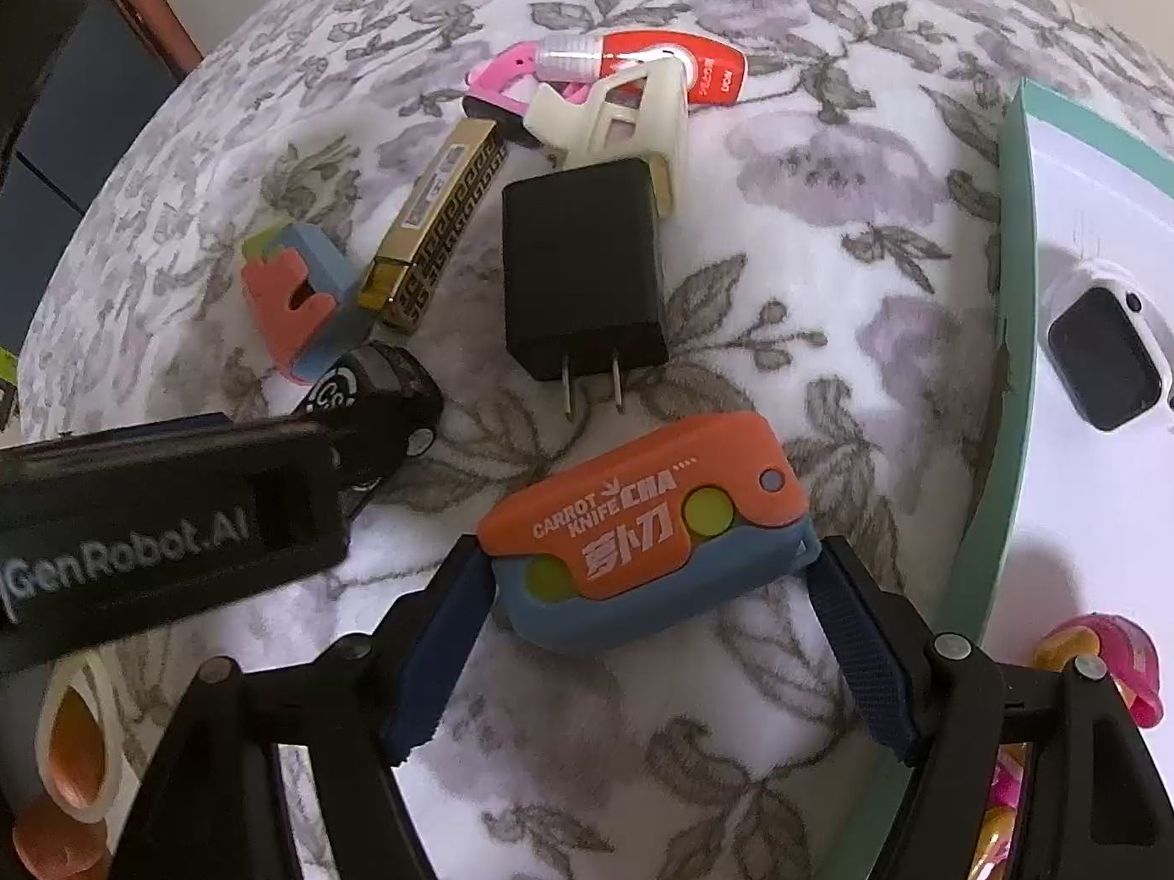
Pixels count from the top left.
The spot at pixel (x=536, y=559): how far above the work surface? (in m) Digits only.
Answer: 0.025
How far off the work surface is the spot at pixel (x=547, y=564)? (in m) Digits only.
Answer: 0.025
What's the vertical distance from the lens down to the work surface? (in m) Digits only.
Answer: 0.129
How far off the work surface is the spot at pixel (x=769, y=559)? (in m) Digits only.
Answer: 0.023
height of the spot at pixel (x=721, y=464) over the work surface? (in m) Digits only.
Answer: 0.024
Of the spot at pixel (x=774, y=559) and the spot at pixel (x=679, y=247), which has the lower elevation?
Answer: spot at pixel (x=679, y=247)
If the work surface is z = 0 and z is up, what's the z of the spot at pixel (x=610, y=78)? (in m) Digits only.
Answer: 0.022
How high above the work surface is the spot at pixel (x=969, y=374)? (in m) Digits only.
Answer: 0.000
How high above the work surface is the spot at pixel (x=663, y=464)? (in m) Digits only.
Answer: 0.024
